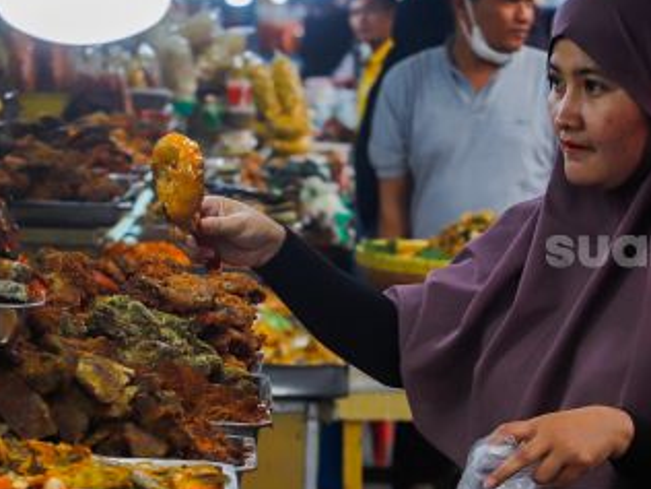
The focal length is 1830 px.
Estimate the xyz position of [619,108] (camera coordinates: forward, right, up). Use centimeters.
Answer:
(344, 54, 25)

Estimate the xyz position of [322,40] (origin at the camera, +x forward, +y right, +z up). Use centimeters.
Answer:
(1659, -3, 184)

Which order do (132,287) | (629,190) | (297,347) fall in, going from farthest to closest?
1. (297,347)
2. (132,287)
3. (629,190)

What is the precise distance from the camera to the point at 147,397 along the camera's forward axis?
11.4ft

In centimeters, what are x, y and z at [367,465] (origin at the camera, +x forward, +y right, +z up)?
(963, 22, -116)

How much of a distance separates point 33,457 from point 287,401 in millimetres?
3020

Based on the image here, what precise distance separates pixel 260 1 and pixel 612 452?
51.7 ft

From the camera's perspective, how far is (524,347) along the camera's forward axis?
3676 mm

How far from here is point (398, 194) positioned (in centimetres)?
805

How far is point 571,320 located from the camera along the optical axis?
3.52 metres

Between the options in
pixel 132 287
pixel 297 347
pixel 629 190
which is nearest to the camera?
pixel 629 190

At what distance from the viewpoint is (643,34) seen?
343cm

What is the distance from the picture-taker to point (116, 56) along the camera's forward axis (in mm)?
9561

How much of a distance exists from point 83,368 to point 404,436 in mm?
4395

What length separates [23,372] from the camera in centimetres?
335

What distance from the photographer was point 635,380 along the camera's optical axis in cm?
339

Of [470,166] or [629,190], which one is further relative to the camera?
[470,166]

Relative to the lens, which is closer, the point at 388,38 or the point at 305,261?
the point at 305,261

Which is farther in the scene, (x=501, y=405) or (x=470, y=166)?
(x=470, y=166)

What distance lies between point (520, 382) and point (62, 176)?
2.69 m

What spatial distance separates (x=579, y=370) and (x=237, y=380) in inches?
34.2

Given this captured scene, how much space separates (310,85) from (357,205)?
22.6 ft

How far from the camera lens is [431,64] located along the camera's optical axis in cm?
784
